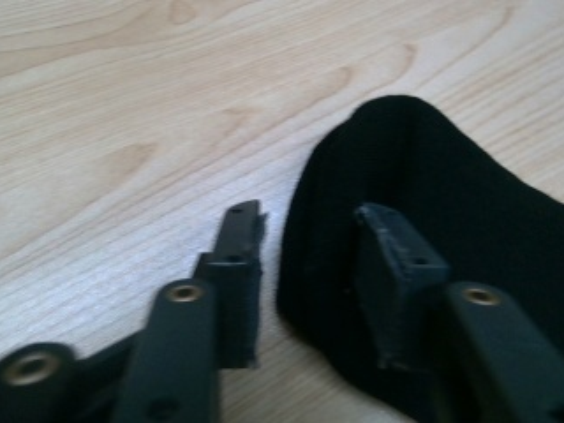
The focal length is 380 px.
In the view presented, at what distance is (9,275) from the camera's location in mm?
101

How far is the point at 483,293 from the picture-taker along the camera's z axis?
0.223ft

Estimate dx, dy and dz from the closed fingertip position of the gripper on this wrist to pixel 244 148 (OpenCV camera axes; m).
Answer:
(-0.019, -0.029, 0.016)

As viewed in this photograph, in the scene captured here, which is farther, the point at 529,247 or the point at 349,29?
the point at 349,29

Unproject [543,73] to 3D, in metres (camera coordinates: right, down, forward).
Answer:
(0.113, -0.060, 0.168)

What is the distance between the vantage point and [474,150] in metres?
0.13

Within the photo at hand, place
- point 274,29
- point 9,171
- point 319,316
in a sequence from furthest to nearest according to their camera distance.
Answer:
point 274,29 → point 9,171 → point 319,316

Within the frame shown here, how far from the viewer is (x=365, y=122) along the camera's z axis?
126 mm

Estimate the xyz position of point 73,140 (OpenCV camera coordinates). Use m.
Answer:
(-0.069, -0.023, 0.123)

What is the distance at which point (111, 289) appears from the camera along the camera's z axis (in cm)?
10.3

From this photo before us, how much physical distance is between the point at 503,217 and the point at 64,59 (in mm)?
158

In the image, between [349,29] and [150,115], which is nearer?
[150,115]

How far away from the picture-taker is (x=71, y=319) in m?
0.10

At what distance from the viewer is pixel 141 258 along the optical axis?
0.356 ft

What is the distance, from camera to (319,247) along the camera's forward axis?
0.10 meters

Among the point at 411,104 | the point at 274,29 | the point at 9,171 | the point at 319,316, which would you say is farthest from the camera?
the point at 274,29

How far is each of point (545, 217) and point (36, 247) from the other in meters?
0.14

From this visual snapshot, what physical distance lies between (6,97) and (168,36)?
0.06m

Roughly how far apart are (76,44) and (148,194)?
73 millimetres

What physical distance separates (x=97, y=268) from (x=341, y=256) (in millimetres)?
67

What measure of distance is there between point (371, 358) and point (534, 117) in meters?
0.13

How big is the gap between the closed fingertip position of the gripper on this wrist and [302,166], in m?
0.03

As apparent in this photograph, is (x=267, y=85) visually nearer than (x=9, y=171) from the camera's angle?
No

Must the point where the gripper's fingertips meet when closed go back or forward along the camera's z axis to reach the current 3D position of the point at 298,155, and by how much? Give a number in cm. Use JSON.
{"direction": "forward", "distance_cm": 1.8}

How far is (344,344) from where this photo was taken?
8.7 cm

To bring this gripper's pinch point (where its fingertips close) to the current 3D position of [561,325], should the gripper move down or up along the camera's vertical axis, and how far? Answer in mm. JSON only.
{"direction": "down", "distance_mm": 21}

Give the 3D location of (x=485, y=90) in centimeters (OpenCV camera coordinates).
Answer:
(8.3, -5.0, 15.8)
